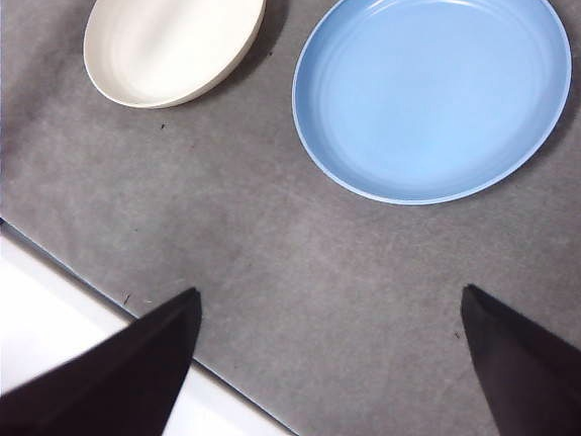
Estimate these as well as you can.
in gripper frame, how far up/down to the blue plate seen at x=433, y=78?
up: 26 mm
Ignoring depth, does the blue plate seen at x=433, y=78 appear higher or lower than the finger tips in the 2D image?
higher
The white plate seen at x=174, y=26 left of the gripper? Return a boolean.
true
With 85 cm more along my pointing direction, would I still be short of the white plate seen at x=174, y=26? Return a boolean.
false
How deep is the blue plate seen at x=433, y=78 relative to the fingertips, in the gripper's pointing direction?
257 mm
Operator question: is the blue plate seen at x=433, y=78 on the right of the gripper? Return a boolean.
true
